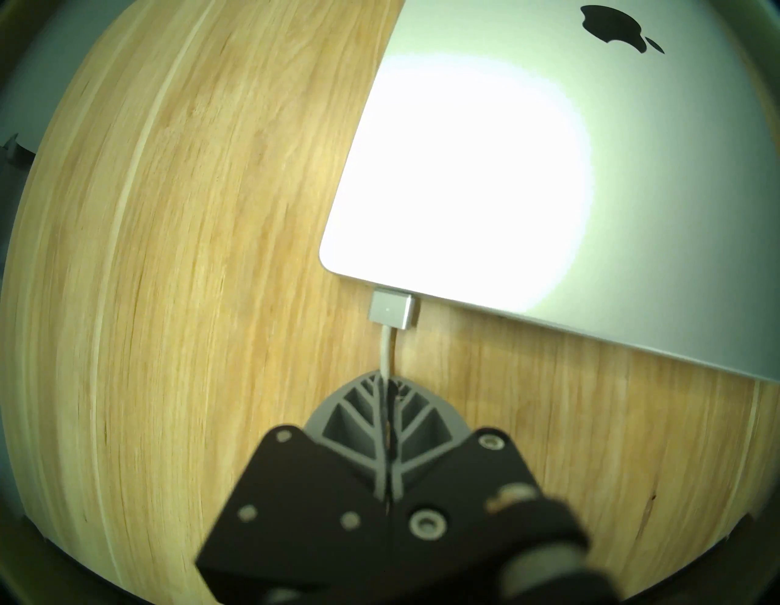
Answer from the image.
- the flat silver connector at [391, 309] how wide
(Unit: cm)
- 1.7 cm
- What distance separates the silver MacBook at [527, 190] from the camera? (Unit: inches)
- 4.1 in
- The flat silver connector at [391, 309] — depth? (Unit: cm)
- 11.3 cm
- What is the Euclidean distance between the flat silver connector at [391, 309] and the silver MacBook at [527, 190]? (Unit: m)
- 0.067 m
